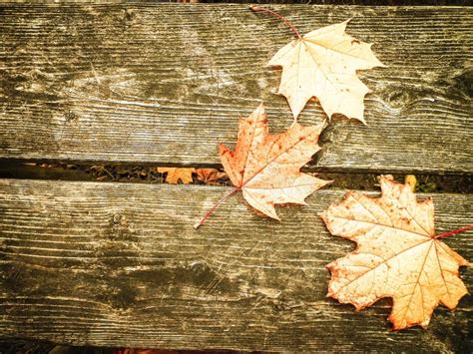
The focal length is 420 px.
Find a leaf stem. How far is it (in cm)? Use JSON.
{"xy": [277, 16], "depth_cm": 33.0}
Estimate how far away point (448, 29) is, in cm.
32.8
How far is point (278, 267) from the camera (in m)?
0.311
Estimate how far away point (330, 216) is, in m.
0.309
